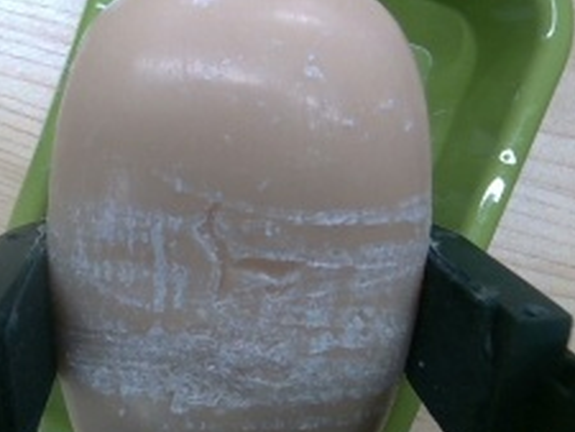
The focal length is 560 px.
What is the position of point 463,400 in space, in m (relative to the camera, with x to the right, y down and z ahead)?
(0.024, 0.025, 0.079)

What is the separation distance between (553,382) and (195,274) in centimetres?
4.6

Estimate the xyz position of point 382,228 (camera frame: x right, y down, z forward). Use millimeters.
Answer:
(12, 2, 76)

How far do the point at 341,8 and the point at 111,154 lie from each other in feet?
0.113

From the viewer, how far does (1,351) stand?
0.060 meters

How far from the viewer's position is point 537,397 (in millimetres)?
75

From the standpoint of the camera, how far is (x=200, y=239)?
0.227ft

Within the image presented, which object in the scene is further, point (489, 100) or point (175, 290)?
point (489, 100)

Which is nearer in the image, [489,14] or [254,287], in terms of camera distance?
[254,287]

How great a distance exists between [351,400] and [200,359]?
2.3 cm

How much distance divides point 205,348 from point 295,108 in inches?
1.31

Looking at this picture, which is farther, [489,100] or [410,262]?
[489,100]

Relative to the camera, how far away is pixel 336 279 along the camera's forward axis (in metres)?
0.074

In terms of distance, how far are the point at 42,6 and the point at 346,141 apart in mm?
105

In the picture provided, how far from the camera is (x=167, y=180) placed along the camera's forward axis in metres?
0.067

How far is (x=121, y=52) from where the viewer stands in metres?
0.068

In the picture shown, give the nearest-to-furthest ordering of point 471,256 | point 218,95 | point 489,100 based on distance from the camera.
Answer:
point 218,95 < point 471,256 < point 489,100

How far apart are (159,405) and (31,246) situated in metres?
0.030

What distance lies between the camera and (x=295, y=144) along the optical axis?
0.068m

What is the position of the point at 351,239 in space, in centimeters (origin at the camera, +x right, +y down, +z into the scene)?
(0.8, 0.3, 7.4)

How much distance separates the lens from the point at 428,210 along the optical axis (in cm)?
8.3

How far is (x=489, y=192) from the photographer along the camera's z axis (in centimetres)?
12.5

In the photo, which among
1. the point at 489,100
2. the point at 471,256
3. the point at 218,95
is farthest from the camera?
the point at 489,100
